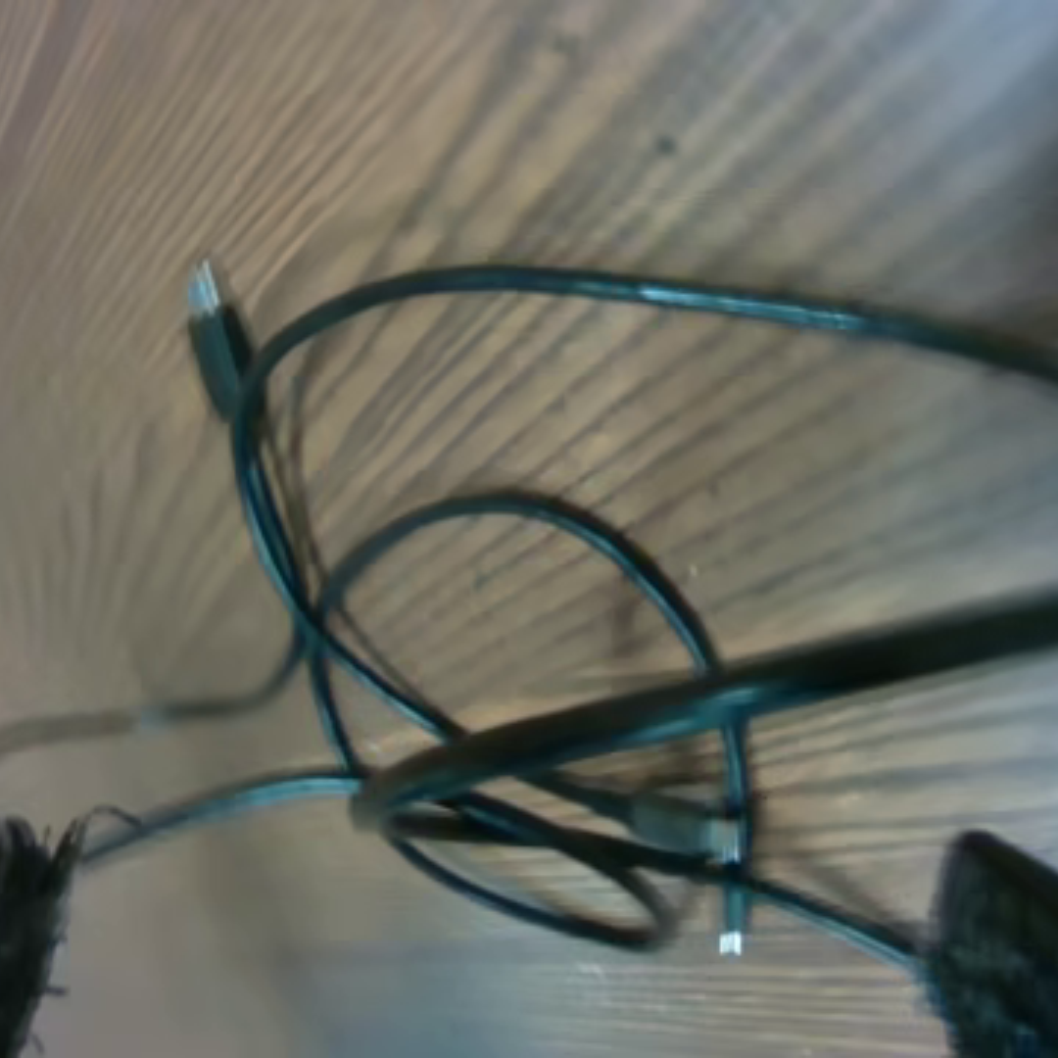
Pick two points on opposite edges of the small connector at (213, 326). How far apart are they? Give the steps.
Actual span ≈ 3.4 cm
Endpoints: (193, 273), (240, 397)
Span in the image = √((240 − 193)² + (397 − 273)²) = 133 px
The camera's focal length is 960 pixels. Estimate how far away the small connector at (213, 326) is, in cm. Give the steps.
Depth = focal length × actual span / span in the image = 960 × 3.4 / 133 = 24.5 cm
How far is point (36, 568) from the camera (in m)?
0.380
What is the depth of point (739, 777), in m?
0.209
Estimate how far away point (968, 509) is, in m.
0.158
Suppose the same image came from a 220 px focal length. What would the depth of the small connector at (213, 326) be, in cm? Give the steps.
Depth = focal length × actual span / span in the image = 220 × 3.4 / 133 = 5.6 cm
